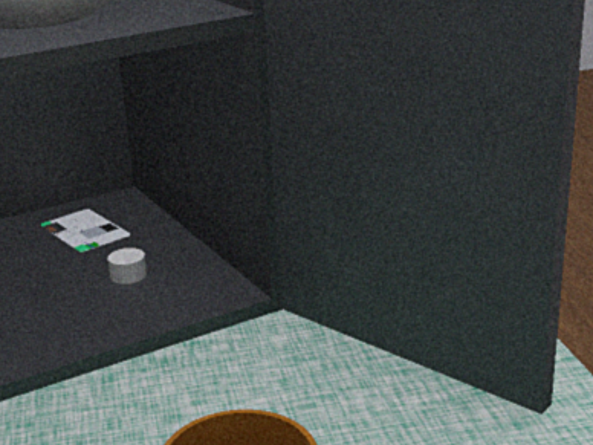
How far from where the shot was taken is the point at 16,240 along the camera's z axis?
0.911 m

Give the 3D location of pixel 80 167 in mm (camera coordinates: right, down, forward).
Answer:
(-224, -57, 985)

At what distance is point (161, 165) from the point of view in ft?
3.074

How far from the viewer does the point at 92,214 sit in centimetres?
95.8

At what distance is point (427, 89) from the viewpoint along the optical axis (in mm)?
621

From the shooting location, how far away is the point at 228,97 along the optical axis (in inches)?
30.06

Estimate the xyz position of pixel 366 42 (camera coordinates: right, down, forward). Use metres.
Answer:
(0.046, -0.120, 0.640)

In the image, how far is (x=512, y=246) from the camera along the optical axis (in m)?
0.619

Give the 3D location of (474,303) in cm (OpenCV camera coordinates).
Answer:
(12.0, 5.5, 65.6)

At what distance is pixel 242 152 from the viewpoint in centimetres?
76.7

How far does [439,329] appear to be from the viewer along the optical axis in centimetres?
68.5

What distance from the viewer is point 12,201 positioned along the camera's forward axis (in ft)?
3.149
